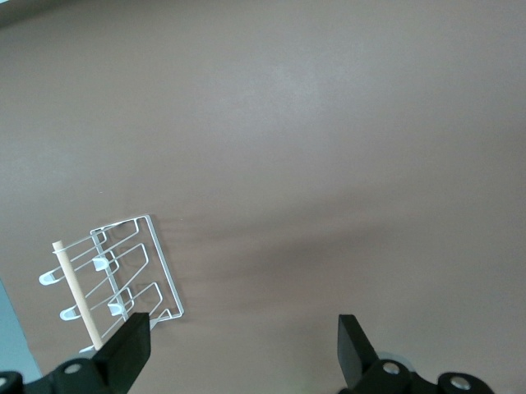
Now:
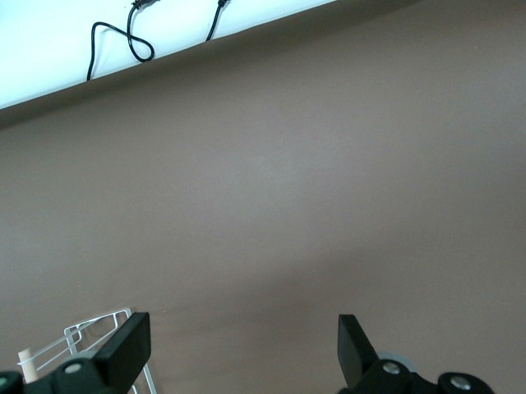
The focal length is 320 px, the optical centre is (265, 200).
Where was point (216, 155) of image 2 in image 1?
[234, 62]
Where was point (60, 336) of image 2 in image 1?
[87, 234]
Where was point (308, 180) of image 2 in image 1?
[330, 92]
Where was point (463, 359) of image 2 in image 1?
[464, 276]
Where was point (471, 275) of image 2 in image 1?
[486, 199]
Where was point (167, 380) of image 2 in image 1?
[185, 280]
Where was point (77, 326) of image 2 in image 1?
[102, 228]
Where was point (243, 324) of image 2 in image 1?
[256, 234]
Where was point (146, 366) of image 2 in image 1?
[166, 267]
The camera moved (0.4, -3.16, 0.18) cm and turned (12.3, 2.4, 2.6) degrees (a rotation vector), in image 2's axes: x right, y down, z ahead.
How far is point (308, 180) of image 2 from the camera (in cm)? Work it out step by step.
In image 1: (330, 92)
Lens distortion: small
With the camera's turn undone = (330, 92) rotated by (-12.3, -2.4, -2.6) degrees = (310, 163)
Disparity in y = 163 - 180 = -17 px
Pixels from centre = 163 - 200 = -37 px
Depth = (focal length * move down - pixels from centre * move ahead) / disparity = (320 * (-3.16) - (-37) * 0.18) / (-17) = (-1011.2 - (-6.66)) / (-17) = -1004.54 / (-17) = 59.1 cm
